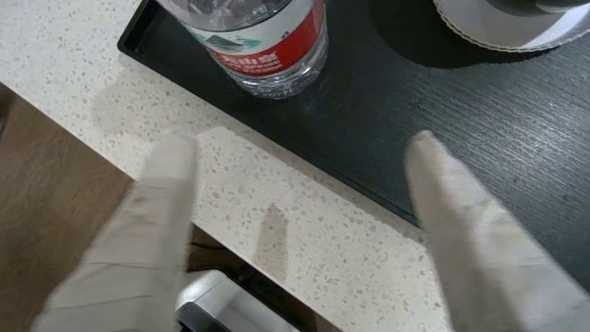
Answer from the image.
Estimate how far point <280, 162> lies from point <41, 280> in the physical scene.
125.2 centimeters.
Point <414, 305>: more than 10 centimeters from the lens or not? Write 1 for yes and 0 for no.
1
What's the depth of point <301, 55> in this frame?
19.5 centimeters.
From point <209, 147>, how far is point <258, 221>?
5.9 centimeters.
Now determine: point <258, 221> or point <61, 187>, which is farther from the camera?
Point <61, 187>.
